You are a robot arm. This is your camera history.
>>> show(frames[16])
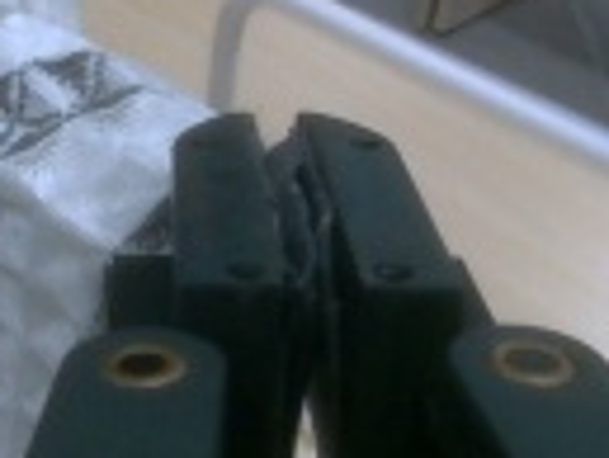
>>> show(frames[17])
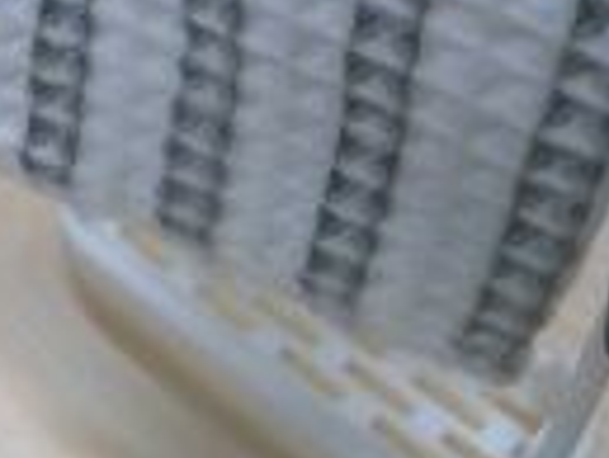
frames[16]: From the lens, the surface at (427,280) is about 0.08 m away.
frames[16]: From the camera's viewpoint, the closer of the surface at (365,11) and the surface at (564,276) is the surface at (564,276).
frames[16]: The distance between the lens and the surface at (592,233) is 0.52 m.
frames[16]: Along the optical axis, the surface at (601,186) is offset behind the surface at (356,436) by 0.47 m.
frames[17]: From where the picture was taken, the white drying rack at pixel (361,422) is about 0.28 m away.
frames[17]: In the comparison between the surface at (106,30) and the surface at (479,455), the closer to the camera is the surface at (106,30).
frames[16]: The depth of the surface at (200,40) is 0.60 m.
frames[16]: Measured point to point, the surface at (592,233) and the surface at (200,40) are 0.24 m apart.
